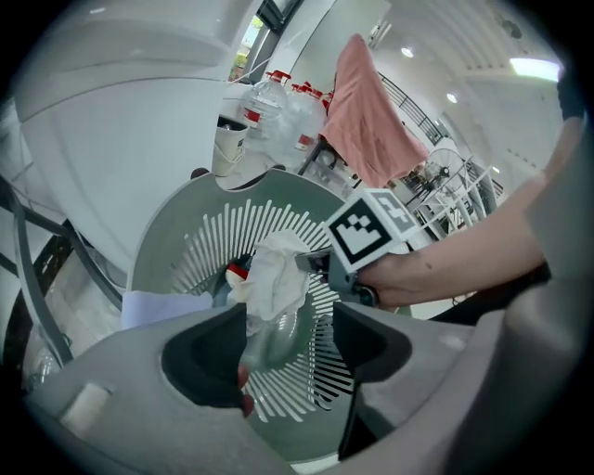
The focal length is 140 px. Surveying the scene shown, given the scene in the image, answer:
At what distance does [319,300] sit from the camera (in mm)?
352

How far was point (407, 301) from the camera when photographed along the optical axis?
0.361 ft

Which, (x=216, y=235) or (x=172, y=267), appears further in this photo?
(x=216, y=235)

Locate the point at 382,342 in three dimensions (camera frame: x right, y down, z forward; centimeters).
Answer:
(3.5, 4.2, 4.1)

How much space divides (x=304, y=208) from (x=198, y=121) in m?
0.252

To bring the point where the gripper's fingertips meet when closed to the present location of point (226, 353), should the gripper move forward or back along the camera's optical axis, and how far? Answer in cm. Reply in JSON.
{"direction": "back", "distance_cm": 5.1}

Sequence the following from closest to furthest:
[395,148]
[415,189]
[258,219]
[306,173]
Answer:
[258,219], [395,148], [306,173], [415,189]

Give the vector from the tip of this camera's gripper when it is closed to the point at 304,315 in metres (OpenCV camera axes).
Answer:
(0.025, 0.170, 0.242)

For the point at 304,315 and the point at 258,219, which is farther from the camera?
the point at 304,315

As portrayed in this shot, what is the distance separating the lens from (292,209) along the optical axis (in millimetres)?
274

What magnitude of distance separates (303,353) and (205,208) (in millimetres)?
384

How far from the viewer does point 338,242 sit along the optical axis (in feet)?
0.449

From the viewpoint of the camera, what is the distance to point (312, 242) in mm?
323

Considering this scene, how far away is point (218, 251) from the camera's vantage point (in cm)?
26.3

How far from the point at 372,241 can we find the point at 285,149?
2.898 ft

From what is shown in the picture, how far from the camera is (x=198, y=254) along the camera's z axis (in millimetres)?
194

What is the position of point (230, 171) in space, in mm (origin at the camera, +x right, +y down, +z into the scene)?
(-289, -295, 586)

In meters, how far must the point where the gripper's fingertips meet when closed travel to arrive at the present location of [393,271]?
0.089

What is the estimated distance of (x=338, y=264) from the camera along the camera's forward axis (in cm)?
15.6

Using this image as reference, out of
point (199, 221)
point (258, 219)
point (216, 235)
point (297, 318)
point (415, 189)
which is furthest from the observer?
point (415, 189)

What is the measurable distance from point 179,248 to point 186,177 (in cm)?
17.6

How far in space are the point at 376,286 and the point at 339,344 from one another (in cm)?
8.2

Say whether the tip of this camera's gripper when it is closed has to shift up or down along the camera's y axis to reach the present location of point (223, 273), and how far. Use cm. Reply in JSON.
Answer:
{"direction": "down", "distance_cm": 4.6}

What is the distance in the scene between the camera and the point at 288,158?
2.754ft

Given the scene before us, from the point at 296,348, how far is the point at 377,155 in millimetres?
877

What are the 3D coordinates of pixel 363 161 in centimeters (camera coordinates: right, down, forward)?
(38.2, -39.6, 66.3)

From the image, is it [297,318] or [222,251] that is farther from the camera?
[297,318]
